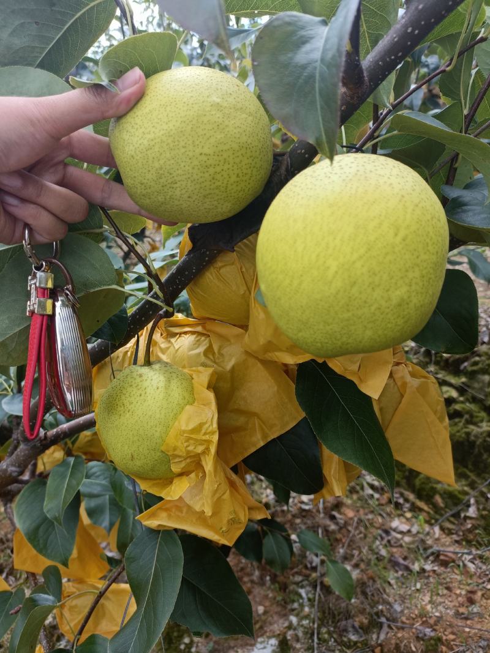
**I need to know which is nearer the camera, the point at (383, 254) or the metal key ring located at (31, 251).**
The point at (383, 254)

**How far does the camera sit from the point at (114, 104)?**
30.1 cm

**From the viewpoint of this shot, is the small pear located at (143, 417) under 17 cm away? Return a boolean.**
False

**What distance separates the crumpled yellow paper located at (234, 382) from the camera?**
41.9 cm

